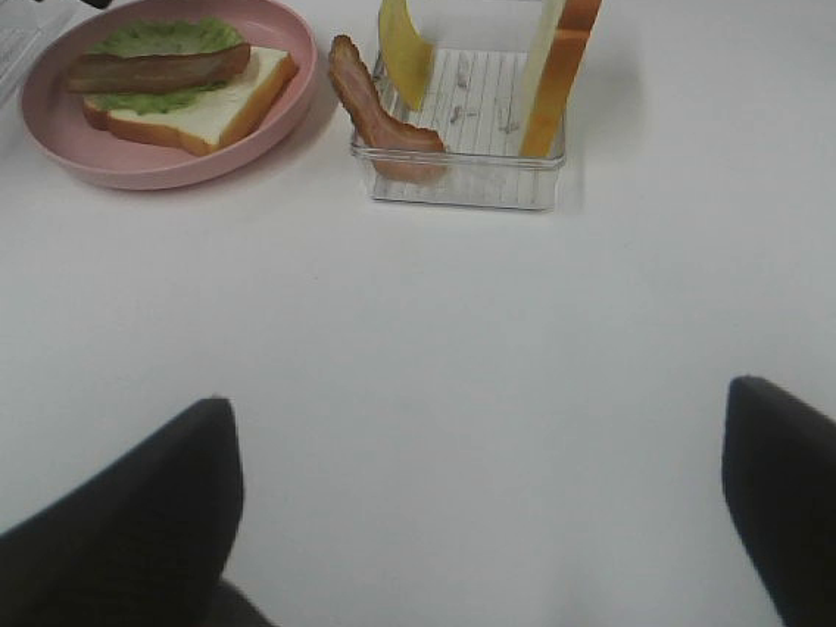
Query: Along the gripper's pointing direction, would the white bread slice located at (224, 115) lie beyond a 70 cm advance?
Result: No
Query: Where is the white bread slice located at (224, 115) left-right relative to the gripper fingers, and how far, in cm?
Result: Left by 16.0 cm
